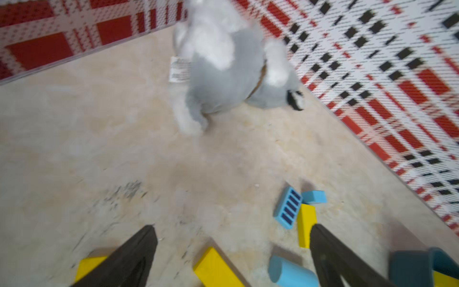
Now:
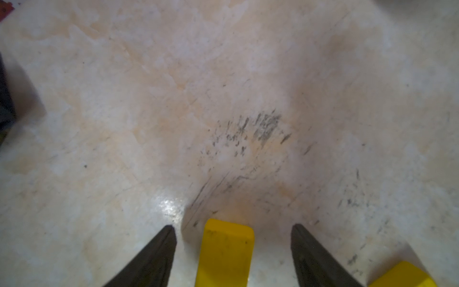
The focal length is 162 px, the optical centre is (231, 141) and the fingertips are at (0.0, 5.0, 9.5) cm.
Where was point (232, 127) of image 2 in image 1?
[109, 193]
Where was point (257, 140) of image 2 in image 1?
[126, 198]
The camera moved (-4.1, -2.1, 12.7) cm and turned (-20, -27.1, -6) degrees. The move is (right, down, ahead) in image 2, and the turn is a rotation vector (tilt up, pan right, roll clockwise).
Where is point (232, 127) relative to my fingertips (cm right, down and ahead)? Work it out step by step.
Same point in image 1: (109, 193)
Lens distortion: small
With the camera's turn undone = (109, 193) rotated by (20, 27.1, 6) degrees = (204, 123)
Parallax in x = 204 − 232 = -28 px
Pixels from centre = 204 − 231 = -27 px
Depth = (focal length × move right − pixels from centre × move ahead) ÷ parallax = (162 × (-4.1) − (-27) × 12.7) ÷ (-28) = (-664.2 − (-342.9)) ÷ (-28) = -321.3 ÷ (-28) = 11.5 cm
Right of the camera = (x − centre x) × depth ÷ focal length = (232 − 231) × 11.5 ÷ 162 = 0.1 cm
Down from the camera = (y − centre y) × depth ÷ focal length = (127 − 141) × 11.5 ÷ 162 = -1.0 cm
From the fingertips = (right, down, depth) − fingertips = (0.1, -1.0, 11.5) − (0.0, 5.0, 9.5) = (0.1, -6.0, 2.0) cm
Between the fingers? no
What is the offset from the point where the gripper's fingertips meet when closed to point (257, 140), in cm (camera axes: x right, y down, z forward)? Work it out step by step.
Same point in image 1: (126, 198)
Lens distortion: small
With the camera's turn undone = (126, 198) rotated by (20, 27.1, 6) degrees = (216, 129)
Parallax in x = 216 − 257 = -41 px
Pixels from centre = 216 − 231 = -15 px
Depth = (focal length × move right − pixels from centre × move ahead) ÷ parallax = (162 × (-4.1) − (-15) × 12.7) ÷ (-41) = (-664.2 − (-190.5)) ÷ (-41) = -473.7 ÷ (-41) = 11.6 cm
Right of the camera = (x − centre x) × depth ÷ focal length = (257 − 231) × 11.6 ÷ 162 = 1.9 cm
Down from the camera = (y − centre y) × depth ÷ focal length = (140 − 141) × 11.6 ÷ 162 = -0.1 cm
From the fingertips = (right, down, depth) − fingertips = (1.9, -0.1, 11.6) − (0.0, 5.0, 9.5) = (1.9, -5.1, 2.1) cm
Between the fingers? no
